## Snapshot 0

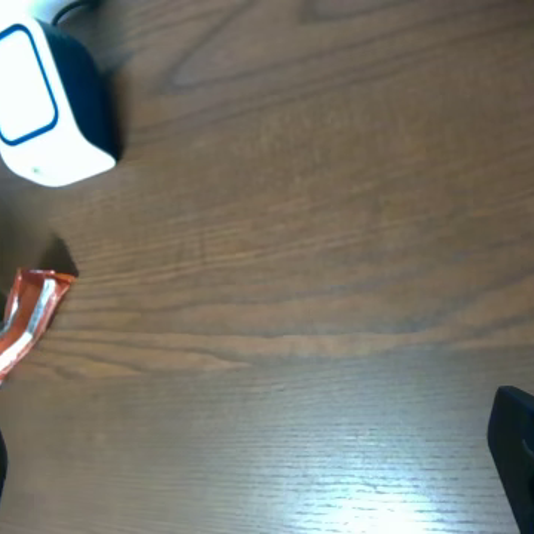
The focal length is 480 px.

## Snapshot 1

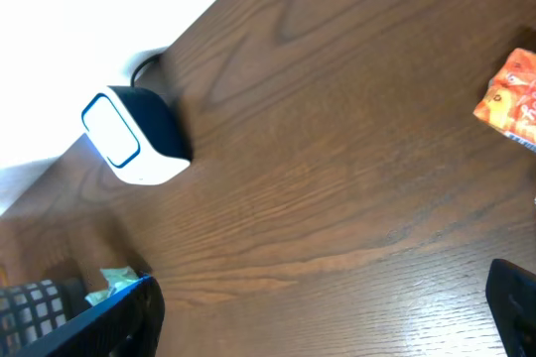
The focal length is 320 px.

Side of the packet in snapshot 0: left.
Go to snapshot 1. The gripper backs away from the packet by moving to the left.
